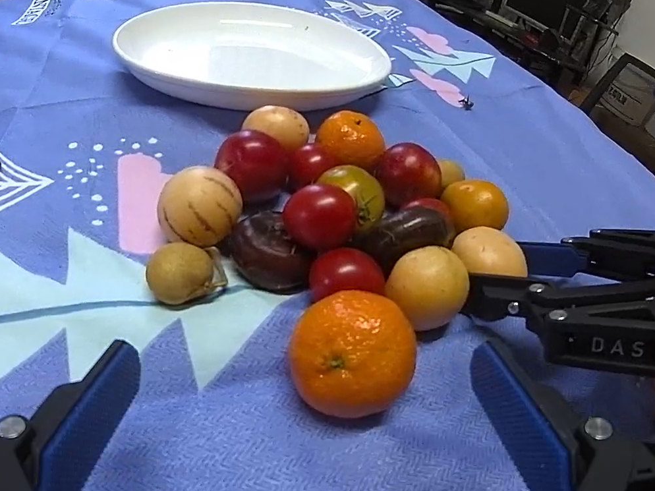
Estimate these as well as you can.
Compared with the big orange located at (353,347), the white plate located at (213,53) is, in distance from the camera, farther.
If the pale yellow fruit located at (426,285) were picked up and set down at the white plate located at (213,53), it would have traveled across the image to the left.
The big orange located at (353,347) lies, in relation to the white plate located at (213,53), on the right side of it in the image.
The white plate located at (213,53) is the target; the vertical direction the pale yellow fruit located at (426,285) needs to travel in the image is up.
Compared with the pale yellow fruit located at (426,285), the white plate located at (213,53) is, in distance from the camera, farther.
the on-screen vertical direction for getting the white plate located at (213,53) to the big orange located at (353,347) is down
